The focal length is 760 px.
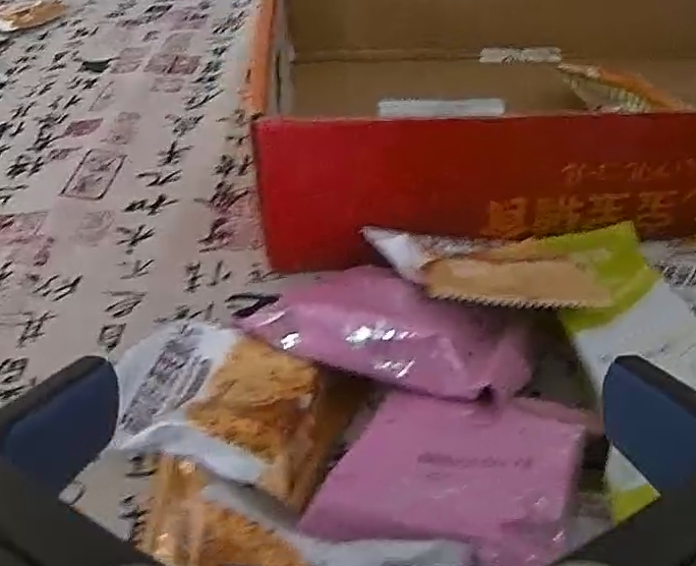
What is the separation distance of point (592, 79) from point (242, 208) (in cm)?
20.8

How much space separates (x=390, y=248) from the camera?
0.258 meters

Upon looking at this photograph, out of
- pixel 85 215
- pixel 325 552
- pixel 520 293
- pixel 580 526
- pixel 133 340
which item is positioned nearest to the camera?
pixel 325 552

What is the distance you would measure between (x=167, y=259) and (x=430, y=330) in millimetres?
141

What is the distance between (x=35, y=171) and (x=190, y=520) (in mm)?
261

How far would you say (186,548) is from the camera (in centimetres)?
17.9

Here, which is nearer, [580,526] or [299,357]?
[580,526]

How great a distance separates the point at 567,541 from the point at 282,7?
344 millimetres

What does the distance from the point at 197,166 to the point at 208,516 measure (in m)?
0.236

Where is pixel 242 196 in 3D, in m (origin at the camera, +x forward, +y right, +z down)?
(0.355, -0.050, -0.040)

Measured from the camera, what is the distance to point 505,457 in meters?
0.192

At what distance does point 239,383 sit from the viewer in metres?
0.237

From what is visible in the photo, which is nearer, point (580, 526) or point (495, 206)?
point (580, 526)

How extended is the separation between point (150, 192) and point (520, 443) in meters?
0.231

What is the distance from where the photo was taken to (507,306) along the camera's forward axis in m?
0.242

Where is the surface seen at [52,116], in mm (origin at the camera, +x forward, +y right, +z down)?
(428, -179, -96)

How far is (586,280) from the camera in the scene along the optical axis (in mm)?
243

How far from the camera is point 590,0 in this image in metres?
0.460

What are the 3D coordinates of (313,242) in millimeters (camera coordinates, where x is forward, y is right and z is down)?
(298, -13, -16)

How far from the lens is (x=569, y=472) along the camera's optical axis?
190mm

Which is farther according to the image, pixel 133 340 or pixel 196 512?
pixel 133 340

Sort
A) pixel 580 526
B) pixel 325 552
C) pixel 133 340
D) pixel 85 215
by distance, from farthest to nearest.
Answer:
1. pixel 85 215
2. pixel 133 340
3. pixel 580 526
4. pixel 325 552

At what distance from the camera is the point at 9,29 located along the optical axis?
54.4 cm
